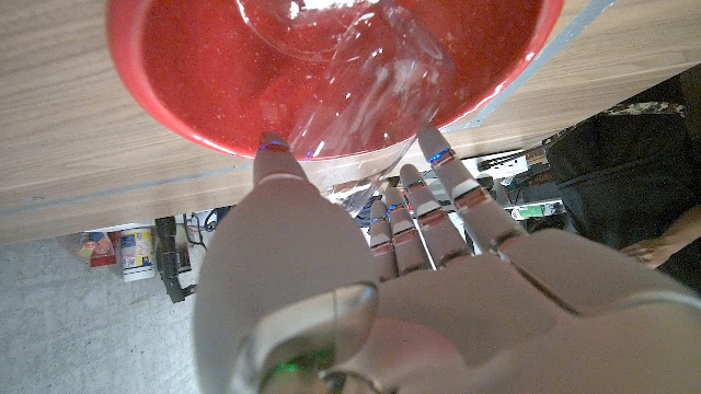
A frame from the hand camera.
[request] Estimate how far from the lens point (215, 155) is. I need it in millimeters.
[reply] ~291 millimeters
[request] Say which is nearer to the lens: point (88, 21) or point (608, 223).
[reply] point (88, 21)
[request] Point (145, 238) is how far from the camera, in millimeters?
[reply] ~1093 millimeters
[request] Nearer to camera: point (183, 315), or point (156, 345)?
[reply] point (156, 345)
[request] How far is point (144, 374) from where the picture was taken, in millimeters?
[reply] ~1103 millimeters
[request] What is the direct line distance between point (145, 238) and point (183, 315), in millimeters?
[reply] ~525 millimeters
